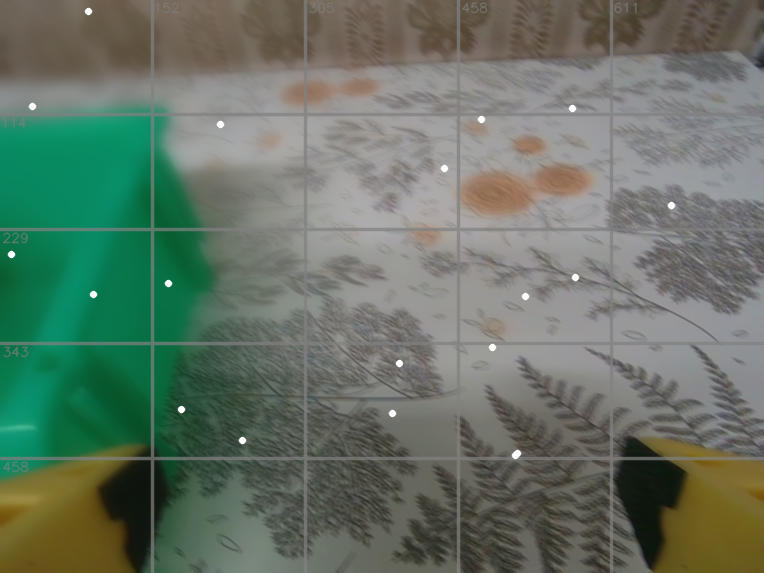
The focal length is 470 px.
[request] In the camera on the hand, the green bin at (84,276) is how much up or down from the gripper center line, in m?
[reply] Up 0.019 m.
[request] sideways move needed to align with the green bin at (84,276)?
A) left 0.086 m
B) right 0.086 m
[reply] A
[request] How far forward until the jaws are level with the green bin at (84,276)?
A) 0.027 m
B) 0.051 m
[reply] B
